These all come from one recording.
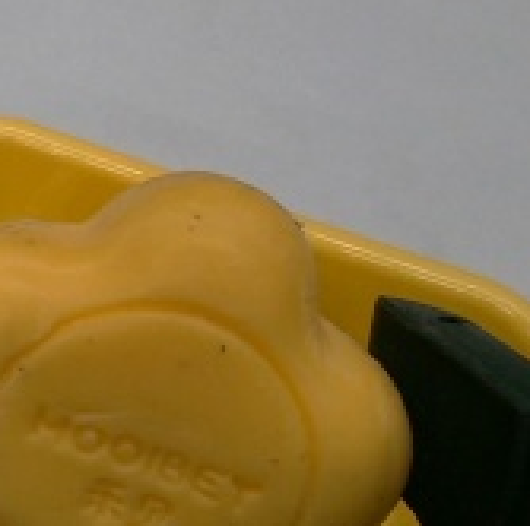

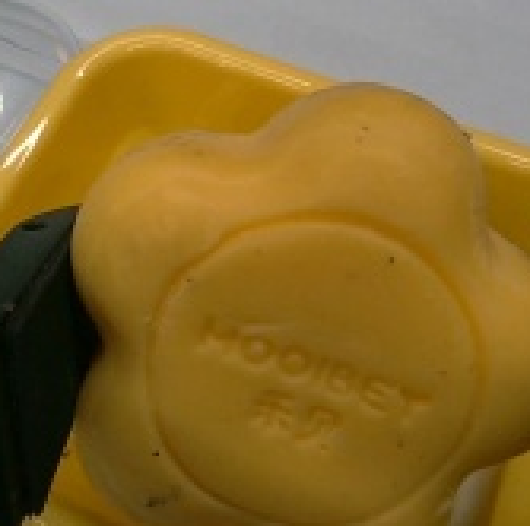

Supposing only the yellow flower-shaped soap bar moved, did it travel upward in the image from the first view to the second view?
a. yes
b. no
a
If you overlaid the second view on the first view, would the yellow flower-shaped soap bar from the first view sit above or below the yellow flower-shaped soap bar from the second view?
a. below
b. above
a
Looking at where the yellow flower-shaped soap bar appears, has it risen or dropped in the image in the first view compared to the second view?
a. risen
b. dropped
b
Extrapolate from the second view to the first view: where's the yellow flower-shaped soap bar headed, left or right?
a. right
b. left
b
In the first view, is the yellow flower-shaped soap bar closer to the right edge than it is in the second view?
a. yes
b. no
b
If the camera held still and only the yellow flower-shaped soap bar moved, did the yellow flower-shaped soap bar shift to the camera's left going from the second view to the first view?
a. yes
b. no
a
